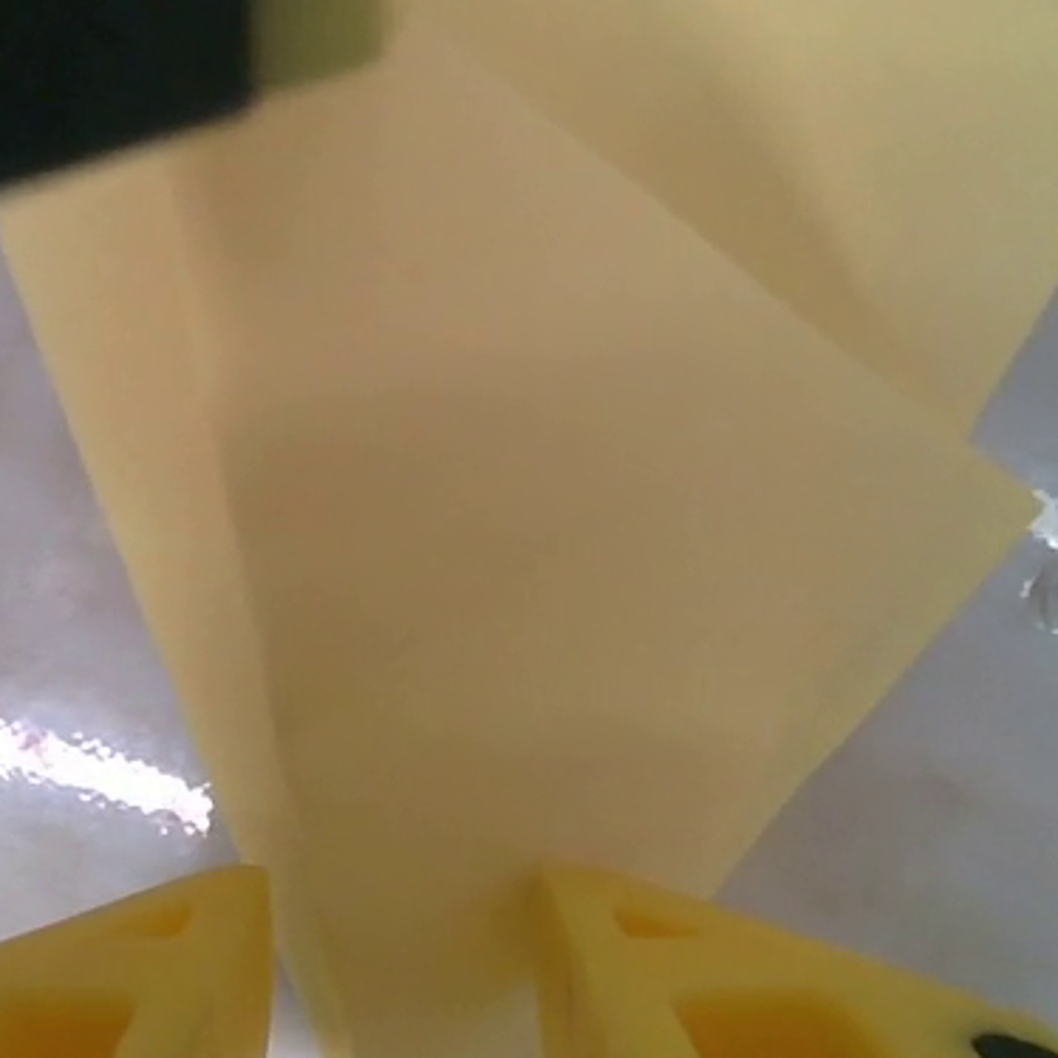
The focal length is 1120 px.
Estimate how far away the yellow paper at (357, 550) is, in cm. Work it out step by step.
True span ≈ 8.2 cm
Endpoints: (17, 280), (737, 852)
Apparent span = √((737 - 17)² + (852 - 280)²) = 920 px
Depth = focal length × true span / apparent span = 1120 × 8.2 / 920 = 10.0 cm
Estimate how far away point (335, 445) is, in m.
0.099
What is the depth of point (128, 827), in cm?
10.6
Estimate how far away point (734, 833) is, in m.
0.097
